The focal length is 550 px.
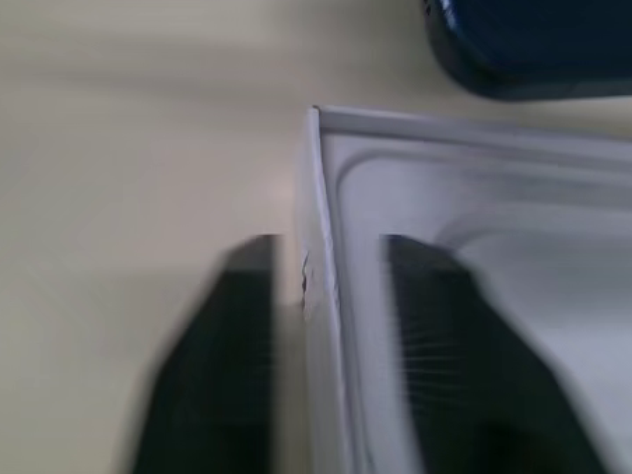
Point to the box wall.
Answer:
[316,232]

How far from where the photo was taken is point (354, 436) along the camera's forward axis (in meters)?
0.095

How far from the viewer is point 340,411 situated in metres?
0.095

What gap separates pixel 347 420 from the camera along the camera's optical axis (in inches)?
3.75

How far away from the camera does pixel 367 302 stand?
0.106 metres

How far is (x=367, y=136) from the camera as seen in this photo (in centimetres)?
12.8

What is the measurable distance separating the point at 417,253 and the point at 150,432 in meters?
0.049

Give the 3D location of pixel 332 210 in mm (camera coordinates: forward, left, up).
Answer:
(117, -3, 6)

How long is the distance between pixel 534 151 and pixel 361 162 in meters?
0.043

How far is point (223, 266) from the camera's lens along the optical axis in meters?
0.086

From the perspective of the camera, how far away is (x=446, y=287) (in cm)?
8.2

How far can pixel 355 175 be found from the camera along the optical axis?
0.406 feet

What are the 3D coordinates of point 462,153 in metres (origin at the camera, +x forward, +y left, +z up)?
(0.134, -0.035, 0.020)
